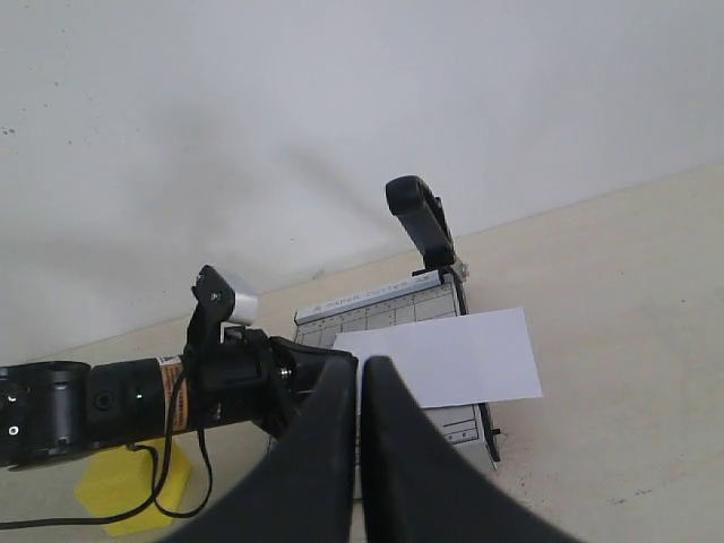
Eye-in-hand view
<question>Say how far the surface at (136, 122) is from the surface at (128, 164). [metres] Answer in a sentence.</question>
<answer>I get 0.057 metres.</answer>
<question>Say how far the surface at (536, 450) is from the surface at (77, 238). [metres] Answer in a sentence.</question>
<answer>I get 0.630 metres.</answer>
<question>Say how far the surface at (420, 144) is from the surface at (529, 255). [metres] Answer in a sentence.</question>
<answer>I get 0.179 metres.</answer>
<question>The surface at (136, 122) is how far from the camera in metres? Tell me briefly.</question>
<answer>Approximately 0.665 metres.</answer>
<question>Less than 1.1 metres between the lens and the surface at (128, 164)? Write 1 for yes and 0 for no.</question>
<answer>1</answer>
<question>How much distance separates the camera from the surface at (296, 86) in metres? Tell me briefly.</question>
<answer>Close to 0.631 metres.</answer>
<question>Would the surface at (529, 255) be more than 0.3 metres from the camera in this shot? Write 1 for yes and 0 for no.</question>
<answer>1</answer>
